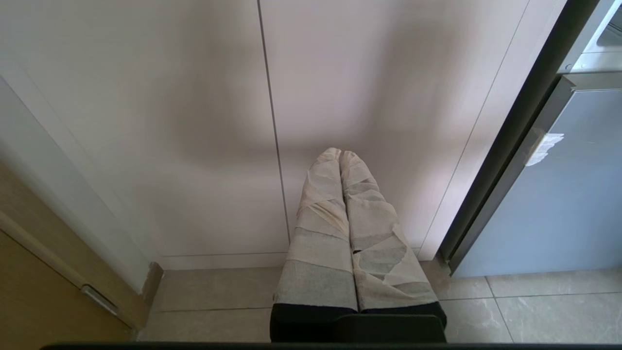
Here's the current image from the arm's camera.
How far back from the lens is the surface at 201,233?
About 101.6 centimetres.
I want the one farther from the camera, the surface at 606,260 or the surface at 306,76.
The surface at 606,260 is further away.
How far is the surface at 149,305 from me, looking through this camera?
That's 110.7 centimetres.
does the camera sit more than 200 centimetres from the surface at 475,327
No.
